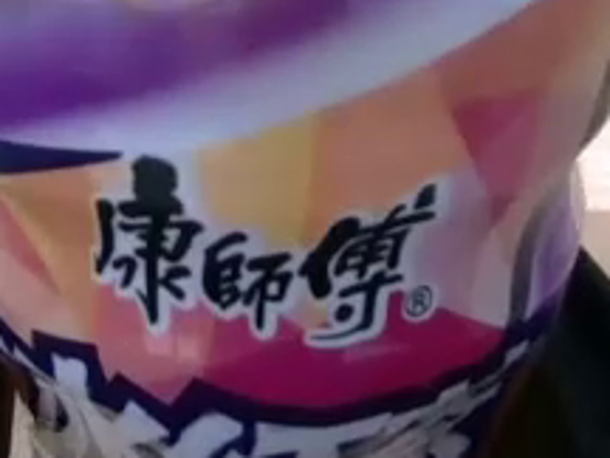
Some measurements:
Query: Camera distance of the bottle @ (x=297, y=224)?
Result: 2.7 in
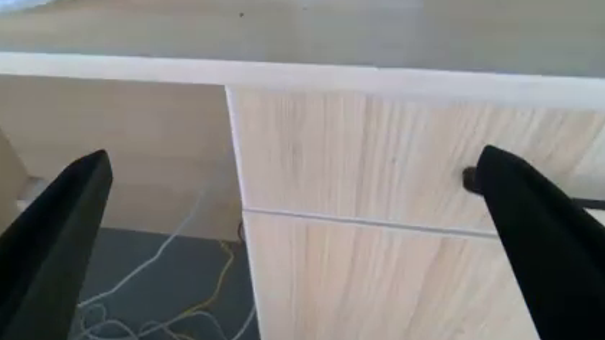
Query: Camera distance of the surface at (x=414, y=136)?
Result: 11.5 in
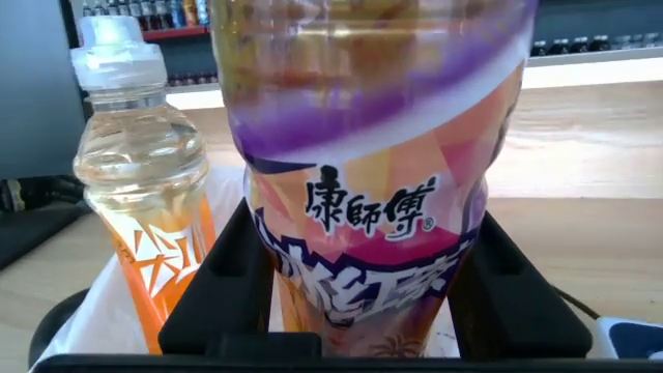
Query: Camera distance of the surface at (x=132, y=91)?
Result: 6.8 in
